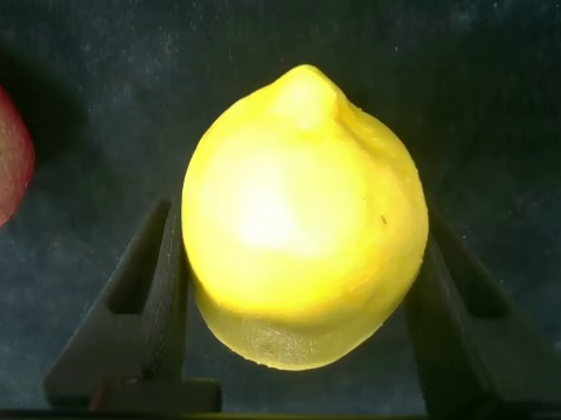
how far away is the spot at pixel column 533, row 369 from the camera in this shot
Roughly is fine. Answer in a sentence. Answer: The spot at pixel column 533, row 369 appears at a camera distance of 74 millimeters.
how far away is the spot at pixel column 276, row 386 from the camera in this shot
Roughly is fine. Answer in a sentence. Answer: The spot at pixel column 276, row 386 appears at a camera distance of 180 millimeters.
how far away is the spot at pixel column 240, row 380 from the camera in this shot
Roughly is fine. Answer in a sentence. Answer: The spot at pixel column 240, row 380 appears at a camera distance of 178 millimeters.
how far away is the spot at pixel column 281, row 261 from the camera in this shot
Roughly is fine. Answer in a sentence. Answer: The spot at pixel column 281, row 261 appears at a camera distance of 78 millimeters.
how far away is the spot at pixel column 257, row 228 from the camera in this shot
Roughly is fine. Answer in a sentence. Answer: The spot at pixel column 257, row 228 appears at a camera distance of 79 millimeters.
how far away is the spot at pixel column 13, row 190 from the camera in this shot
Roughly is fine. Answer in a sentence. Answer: The spot at pixel column 13, row 190 appears at a camera distance of 104 millimeters.
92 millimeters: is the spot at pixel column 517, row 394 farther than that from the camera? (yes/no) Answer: no
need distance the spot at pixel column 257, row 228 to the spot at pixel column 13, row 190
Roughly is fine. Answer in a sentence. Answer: The direct distance between the spot at pixel column 257, row 228 and the spot at pixel column 13, row 190 works out to 76 millimeters.
